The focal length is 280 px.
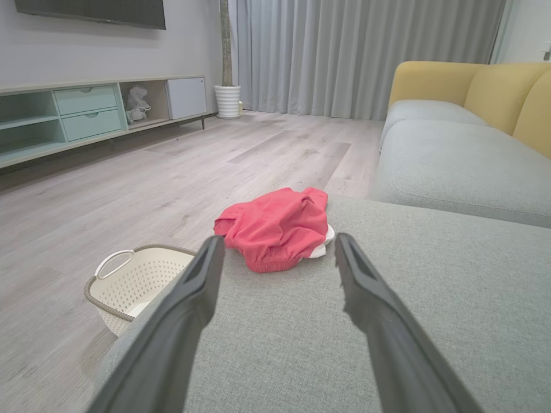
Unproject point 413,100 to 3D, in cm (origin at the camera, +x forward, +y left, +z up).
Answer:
(243.2, -119.6, 91.9)

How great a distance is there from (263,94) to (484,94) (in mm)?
2813

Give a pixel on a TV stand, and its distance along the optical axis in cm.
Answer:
(54, 115), 159.4 cm

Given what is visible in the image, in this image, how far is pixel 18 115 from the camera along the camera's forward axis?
1.596 meters

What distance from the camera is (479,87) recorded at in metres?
2.067

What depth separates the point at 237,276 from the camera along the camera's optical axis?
344mm

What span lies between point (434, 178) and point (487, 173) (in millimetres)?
142

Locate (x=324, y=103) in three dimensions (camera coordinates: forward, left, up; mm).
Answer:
(3808, -659, 1384)

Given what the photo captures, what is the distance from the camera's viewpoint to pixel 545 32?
1850 mm

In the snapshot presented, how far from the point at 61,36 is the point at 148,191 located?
132.6cm

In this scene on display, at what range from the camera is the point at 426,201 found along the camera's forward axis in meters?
0.655

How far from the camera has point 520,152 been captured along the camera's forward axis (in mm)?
927

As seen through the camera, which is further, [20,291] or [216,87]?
[216,87]

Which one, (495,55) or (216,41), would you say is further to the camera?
(216,41)

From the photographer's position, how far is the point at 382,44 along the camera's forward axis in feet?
10.904

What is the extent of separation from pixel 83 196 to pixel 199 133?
4.979ft

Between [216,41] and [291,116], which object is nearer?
[216,41]

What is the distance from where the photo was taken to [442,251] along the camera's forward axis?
37.1 centimetres
